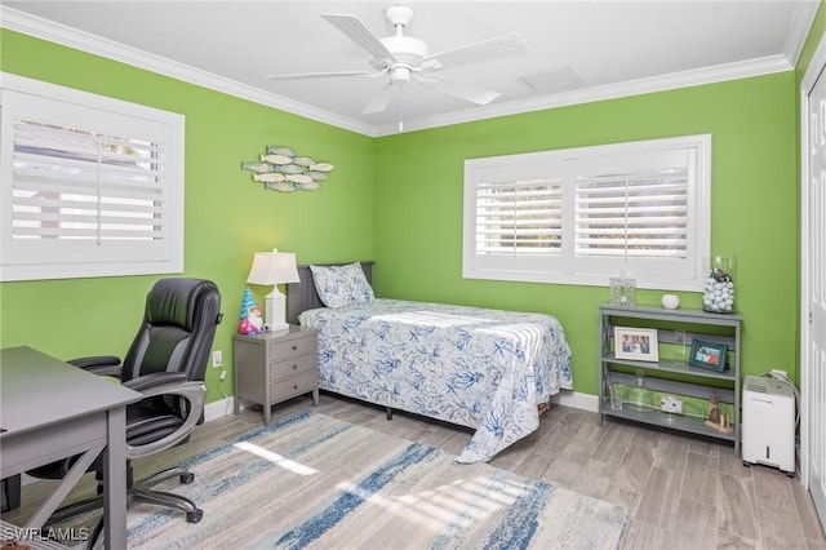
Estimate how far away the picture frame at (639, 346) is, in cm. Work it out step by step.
Edges: (613, 344), (658, 344)
Actual size ~ 33.7 cm
Size in pixels = 658 - 613 = 45 px
Focal length ~ 460 px
Depth = focal length * actual size / size in pixels = 460 * 33.7 / 45 = 344.5 cm
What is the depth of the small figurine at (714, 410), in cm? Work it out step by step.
Edges: (714, 397), (713, 423)
Actual size ~ 17.8 cm
Size in pixels = sqrt((714 - 713)**2 + (423 - 397)**2) = 26 px
Depth = focal length * actual size / size in pixels = 460 * 17.8 / 26 = 314.9 cm
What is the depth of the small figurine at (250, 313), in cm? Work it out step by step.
Edges: (249, 287), (241, 334)
Actual size ~ 37.1 cm
Size in pixels = sqrt((249 - 241)**2 + (334 - 287)**2) = 48 px
Depth = focal length * actual size / size in pixels = 460 * 37.1 / 48 = 355.5 cm
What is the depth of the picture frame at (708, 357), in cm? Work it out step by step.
Edges: (689, 352), (727, 359)
Actual size ~ 26.7 cm
Size in pixels = sqrt((727 - 689)**2 + (359 - 352)**2) = 39 px
Depth = focal length * actual size / size in pixels = 460 * 26.7 / 39 = 314.9 cm
